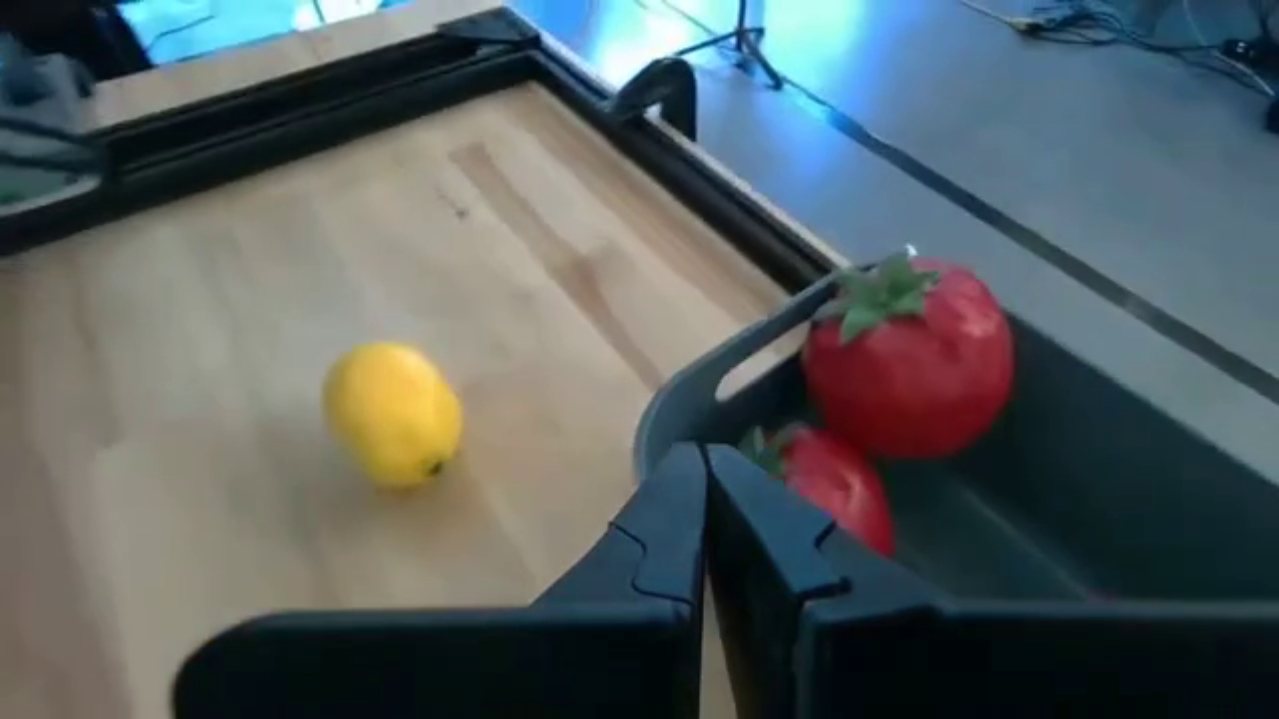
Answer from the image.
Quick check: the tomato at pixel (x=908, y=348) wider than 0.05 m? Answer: Yes
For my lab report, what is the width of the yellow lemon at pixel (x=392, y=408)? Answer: 6.1 cm
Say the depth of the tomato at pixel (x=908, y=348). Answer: 19.6 cm
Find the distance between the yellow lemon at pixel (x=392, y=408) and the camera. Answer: 24.8 cm
